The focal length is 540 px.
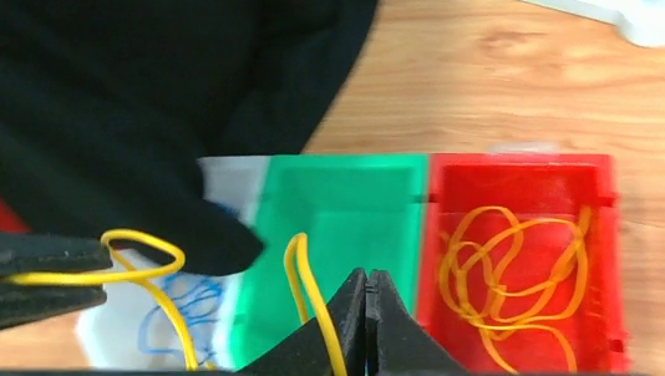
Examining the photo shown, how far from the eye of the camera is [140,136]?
0.292 meters

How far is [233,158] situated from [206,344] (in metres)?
0.149

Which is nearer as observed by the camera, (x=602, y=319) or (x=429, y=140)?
(x=602, y=319)

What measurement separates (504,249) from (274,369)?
0.343 meters

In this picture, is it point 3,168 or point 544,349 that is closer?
point 3,168

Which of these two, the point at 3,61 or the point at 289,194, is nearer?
the point at 3,61

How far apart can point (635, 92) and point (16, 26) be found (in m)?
0.424

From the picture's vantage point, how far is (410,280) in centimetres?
33.3

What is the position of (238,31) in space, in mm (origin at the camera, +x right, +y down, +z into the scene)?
(-77, -131, 469)

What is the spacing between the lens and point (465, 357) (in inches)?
14.54

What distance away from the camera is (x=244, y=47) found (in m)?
0.485

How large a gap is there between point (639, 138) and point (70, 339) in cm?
51.3

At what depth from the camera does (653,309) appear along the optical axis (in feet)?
1.138

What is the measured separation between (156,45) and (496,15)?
0.312m

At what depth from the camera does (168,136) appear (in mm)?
324

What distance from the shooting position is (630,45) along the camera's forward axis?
0.443 metres

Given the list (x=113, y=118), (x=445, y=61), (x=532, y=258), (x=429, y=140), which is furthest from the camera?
(x=445, y=61)

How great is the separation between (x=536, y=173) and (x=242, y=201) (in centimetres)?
21.8

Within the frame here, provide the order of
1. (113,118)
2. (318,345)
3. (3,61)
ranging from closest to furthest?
(318,345) → (3,61) → (113,118)

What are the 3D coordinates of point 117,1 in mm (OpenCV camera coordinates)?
(-118, -103, 317)

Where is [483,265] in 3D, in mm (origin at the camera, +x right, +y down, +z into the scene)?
(114, 59, 391)

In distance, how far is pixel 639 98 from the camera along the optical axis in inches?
16.52

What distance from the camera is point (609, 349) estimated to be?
11.00 inches
